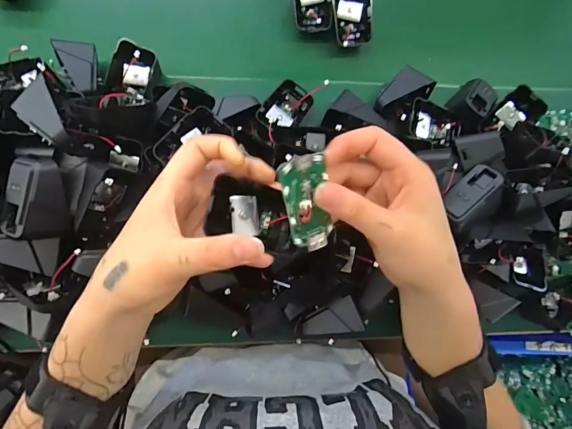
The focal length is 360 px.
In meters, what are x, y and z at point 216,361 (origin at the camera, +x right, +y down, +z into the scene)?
(-0.075, 0.158, 0.383)

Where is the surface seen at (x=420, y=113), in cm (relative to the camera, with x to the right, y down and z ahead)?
(15.3, -11.5, 40.5)

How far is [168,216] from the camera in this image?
0.727 feet

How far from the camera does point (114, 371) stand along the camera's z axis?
260mm

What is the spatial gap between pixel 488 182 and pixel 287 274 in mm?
216

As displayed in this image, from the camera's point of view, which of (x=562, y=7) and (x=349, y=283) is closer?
(x=349, y=283)

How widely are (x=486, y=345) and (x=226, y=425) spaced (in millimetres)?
207

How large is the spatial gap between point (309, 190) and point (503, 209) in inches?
9.57

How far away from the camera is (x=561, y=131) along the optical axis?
43.9 centimetres

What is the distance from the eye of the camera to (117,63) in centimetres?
37.1

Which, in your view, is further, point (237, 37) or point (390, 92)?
point (237, 37)

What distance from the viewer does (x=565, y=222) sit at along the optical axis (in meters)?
0.39

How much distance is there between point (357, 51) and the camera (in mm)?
431

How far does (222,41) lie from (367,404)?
1.347 ft

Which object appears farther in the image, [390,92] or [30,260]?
[390,92]

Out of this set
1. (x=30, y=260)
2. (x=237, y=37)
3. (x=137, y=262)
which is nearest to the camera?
(x=137, y=262)

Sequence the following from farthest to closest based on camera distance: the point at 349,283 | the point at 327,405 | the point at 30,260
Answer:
the point at 349,283 > the point at 30,260 > the point at 327,405

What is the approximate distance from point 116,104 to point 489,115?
409 mm

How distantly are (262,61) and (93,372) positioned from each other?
366 millimetres

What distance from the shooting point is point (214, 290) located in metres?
0.35

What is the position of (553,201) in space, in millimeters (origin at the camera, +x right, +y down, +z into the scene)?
(269, -13, 357)

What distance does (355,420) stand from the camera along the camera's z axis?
0.24 metres

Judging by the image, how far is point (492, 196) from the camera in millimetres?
343
